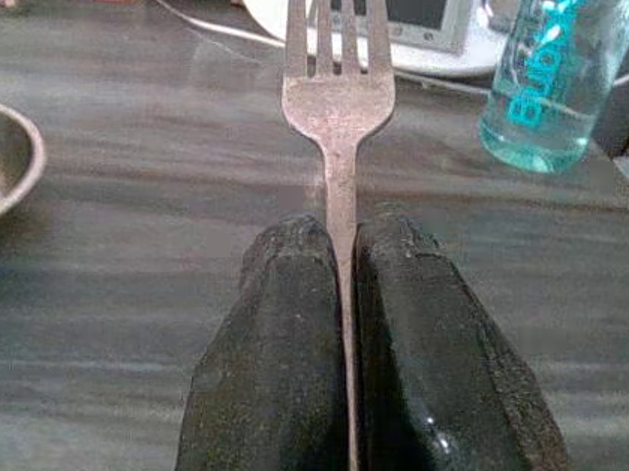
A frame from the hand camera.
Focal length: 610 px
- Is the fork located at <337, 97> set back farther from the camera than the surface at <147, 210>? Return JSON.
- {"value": false}
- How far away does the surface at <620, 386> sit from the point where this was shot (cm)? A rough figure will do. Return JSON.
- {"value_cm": 24}
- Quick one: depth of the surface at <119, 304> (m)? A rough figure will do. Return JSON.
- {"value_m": 0.23}
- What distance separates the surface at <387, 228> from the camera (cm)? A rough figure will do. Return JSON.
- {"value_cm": 9}
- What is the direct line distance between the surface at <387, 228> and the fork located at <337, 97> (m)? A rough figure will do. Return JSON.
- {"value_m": 0.05}
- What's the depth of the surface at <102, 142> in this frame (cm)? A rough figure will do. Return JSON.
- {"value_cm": 34}
